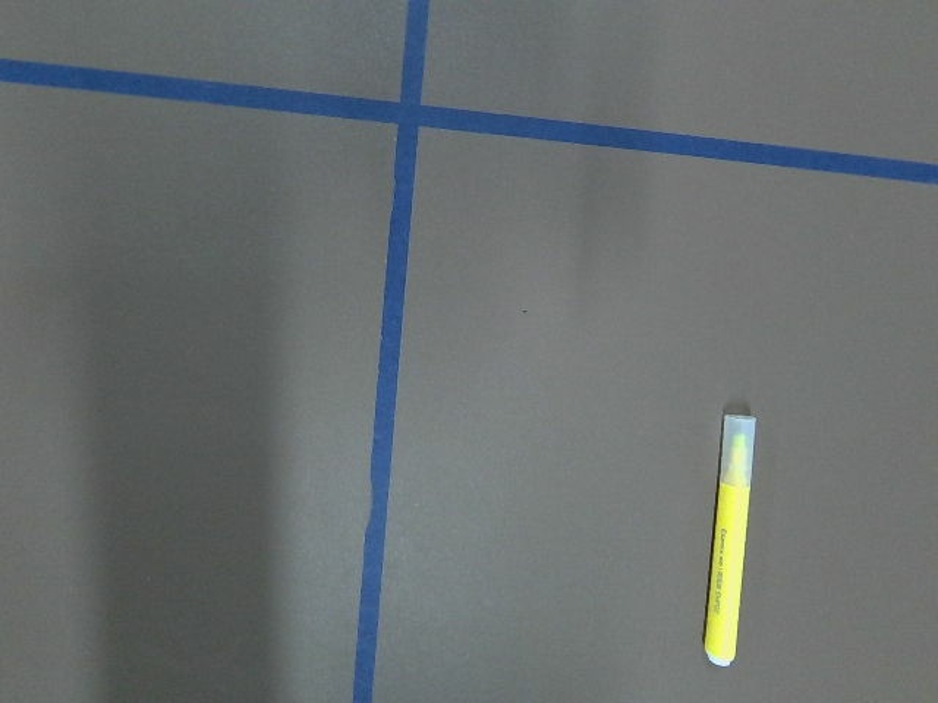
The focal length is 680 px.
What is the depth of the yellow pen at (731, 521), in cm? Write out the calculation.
Actual size ≈ 13.7 cm
Opposite edges: (719, 665), (740, 415)
Apparent size = √((740 − 719)² + (665 − 415)²) = 251 px
Distance = focal length × actual size / apparent size = 680 × 13.7 / 251 = 37.1 cm
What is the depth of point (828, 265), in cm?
35.6
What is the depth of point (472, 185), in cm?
33.4
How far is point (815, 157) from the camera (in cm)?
34.9
